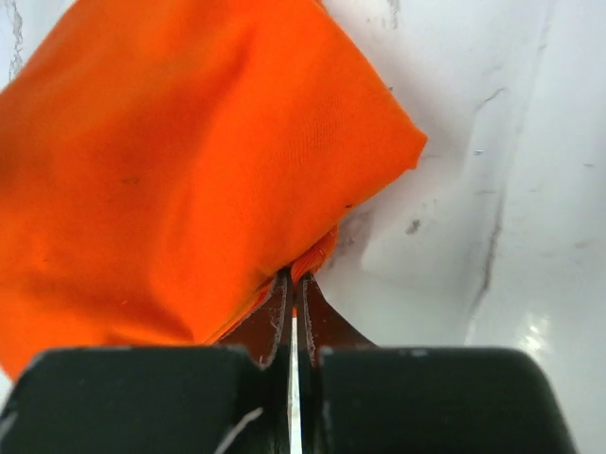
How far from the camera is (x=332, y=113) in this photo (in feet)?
0.457

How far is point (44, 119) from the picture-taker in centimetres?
16.8

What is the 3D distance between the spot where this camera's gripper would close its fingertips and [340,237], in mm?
29

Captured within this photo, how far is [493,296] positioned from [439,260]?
0.023 metres

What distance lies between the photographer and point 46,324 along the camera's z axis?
16.8cm

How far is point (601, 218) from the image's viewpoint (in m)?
0.126

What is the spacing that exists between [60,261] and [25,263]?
0.061 feet

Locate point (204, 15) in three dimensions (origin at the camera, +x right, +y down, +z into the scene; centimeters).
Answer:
(-4.2, -9.1, 15.7)

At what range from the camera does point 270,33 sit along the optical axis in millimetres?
149

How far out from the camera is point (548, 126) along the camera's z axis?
0.436 ft

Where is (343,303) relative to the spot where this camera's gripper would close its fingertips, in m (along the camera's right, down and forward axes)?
(0.020, 0.012, 0.013)

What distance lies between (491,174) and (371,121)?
5.0cm

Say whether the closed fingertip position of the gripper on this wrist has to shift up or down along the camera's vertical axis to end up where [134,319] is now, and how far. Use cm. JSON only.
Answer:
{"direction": "down", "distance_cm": 1.9}

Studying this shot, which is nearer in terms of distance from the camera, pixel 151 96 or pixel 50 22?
pixel 151 96

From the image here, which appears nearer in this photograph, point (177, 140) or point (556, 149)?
point (556, 149)

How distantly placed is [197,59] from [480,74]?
0.376 feet

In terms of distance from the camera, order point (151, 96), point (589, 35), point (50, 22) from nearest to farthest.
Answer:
point (589, 35), point (151, 96), point (50, 22)

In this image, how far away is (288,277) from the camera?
0.134 meters

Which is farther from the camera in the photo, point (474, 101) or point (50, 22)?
point (50, 22)

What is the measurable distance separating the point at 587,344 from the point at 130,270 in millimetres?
179

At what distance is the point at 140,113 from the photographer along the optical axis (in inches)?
6.24

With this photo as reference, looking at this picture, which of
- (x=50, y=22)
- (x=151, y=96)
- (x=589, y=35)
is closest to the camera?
(x=589, y=35)

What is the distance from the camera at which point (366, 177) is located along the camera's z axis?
5.39 inches

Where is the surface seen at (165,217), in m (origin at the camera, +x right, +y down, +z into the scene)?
(-0.059, -0.005, 0.160)

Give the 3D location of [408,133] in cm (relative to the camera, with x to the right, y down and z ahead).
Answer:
(3.9, -3.4, 13.4)

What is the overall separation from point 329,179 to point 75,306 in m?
0.128

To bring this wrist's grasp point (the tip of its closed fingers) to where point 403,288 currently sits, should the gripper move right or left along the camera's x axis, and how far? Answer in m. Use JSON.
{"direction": "right", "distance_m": 0.044}
